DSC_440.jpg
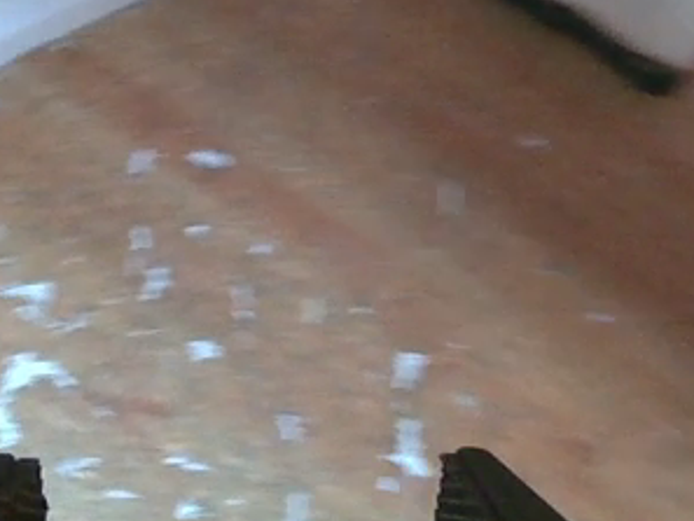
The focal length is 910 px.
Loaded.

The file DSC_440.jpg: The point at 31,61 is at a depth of 9.2 inches.
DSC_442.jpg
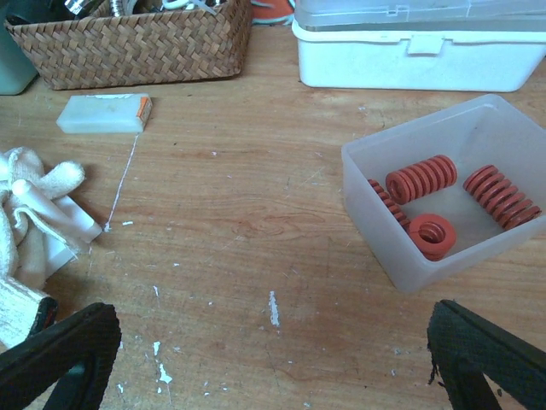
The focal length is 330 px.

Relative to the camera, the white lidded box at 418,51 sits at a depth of 13.2 inches.
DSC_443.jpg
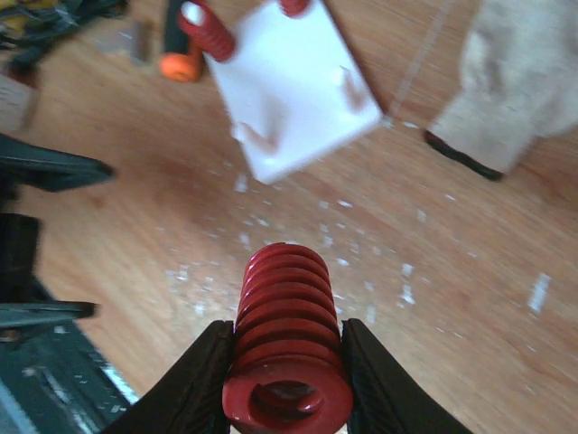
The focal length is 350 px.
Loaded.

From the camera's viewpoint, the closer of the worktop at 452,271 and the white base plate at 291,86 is the worktop.
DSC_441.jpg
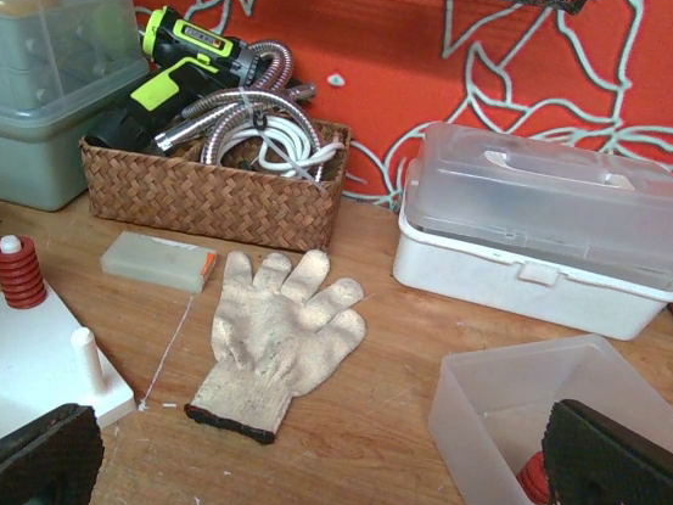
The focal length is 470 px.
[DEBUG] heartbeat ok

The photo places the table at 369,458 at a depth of 13.1 inches.
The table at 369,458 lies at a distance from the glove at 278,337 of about 4.5 inches.
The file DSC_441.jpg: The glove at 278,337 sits 14.9 inches from the camera.
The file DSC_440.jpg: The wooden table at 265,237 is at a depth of 9.2 inches.
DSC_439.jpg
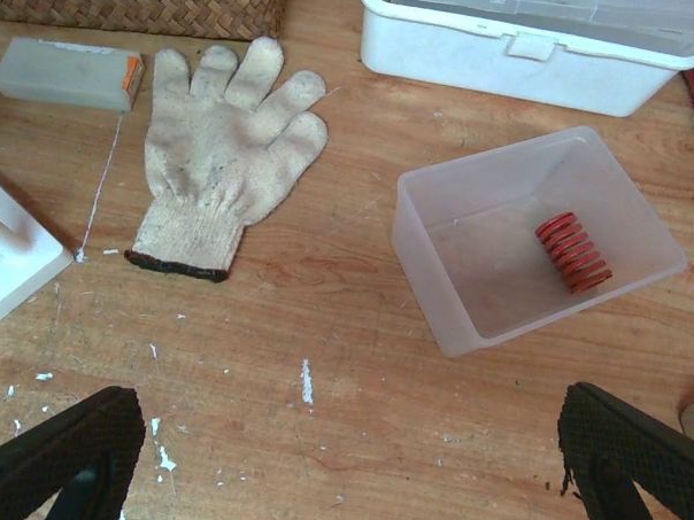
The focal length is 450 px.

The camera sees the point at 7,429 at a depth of 9.8 inches.
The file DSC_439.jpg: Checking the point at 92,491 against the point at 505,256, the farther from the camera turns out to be the point at 505,256.
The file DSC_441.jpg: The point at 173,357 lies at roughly 14.7 inches from the camera.
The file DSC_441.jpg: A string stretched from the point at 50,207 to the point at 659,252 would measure 23.1 inches.
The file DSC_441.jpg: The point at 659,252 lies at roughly 16.5 inches from the camera.
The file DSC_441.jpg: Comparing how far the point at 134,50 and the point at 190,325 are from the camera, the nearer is the point at 190,325.
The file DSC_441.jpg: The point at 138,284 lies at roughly 17.0 inches from the camera.
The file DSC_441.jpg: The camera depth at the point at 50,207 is 19.0 inches.
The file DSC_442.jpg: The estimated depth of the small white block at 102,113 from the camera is 14.7 inches.
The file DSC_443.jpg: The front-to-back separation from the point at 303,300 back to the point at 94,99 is 12.6 inches.
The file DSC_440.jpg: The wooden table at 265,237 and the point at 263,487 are 2.5 inches apart.
